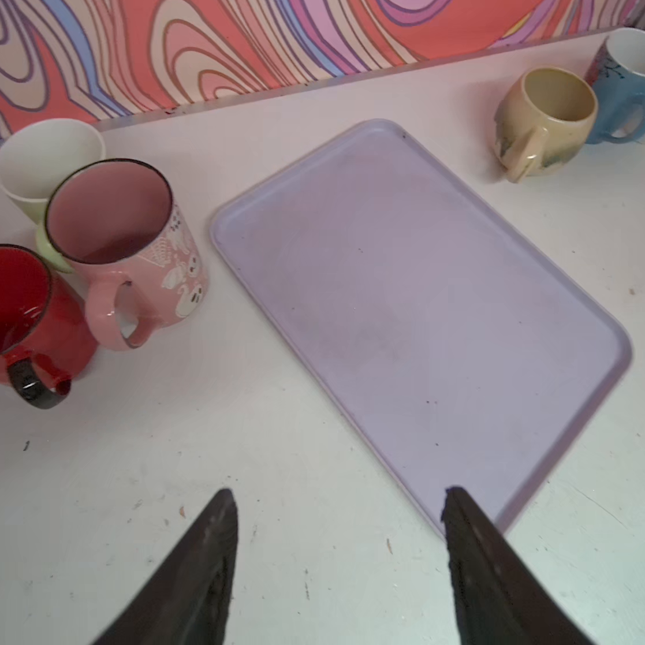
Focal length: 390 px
[request] In this photo, which edge of the pink ghost mug @ (131,215) faces toward the beige mug @ (531,119): left or right?
[reply] right
[request] If the robot visits the blue mug @ (635,63) first and then the pink ghost mug @ (131,215), which way does it travel between them, right or left?
[reply] left
[request] Were the wrist camera rolled upside down about its lens axis, would the beige mug @ (531,119) show up to the left or right of the blue mug @ (635,63)?
[reply] right
[request] Suppose the lilac tray @ (458,347) gets bumped rightward in the photo. Does that move it toward the centre?
[reply] no
[request] A graduated filter darkens the photo progressively toward its bottom edge. Which of the pink ghost mug @ (131,215) or the blue mug @ (635,63) gets darkened more?
[reply] the pink ghost mug
